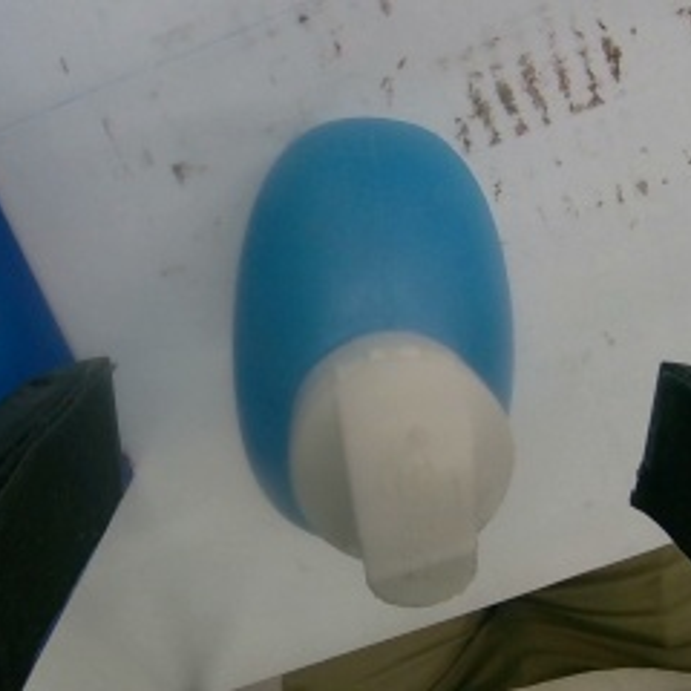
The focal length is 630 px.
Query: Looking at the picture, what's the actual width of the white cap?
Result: My estimate is 32 mm.
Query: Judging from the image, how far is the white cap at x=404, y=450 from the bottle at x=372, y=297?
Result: It comes to 29 mm.
